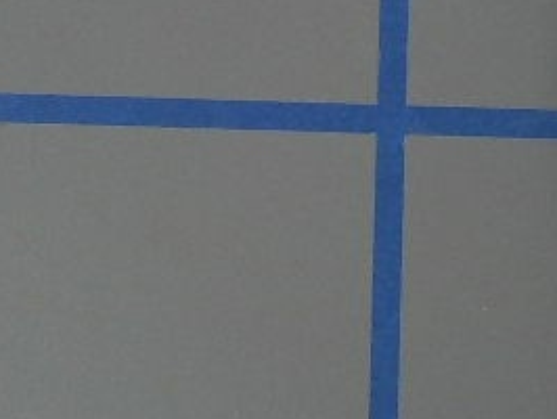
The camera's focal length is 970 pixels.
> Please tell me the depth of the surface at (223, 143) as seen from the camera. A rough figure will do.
approx. 33 cm
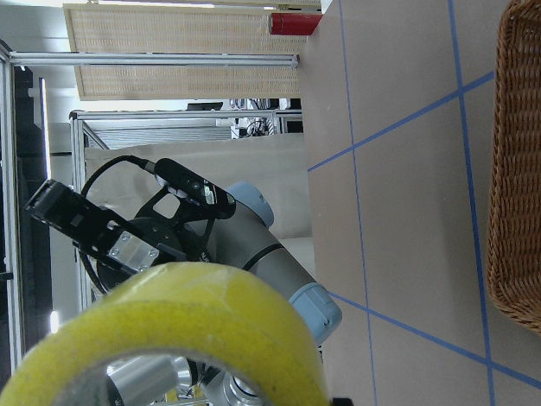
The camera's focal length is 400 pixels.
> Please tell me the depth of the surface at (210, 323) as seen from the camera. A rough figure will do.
approx. 10 cm
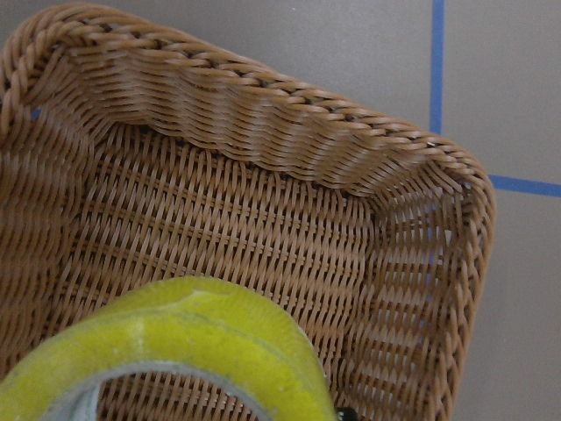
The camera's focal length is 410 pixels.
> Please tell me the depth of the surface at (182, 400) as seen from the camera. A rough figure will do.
approx. 23 cm
